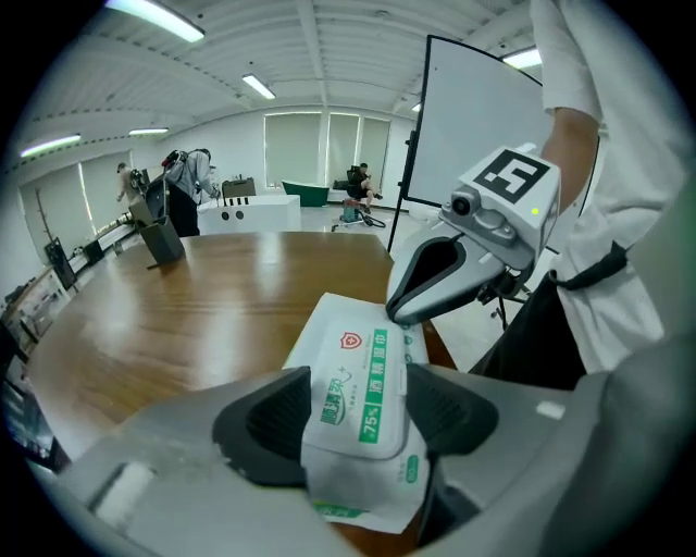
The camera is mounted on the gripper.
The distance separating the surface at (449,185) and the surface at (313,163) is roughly 4.20m.
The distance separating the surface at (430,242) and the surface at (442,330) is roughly 1.41m.
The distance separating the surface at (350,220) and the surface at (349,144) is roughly 2.33m.
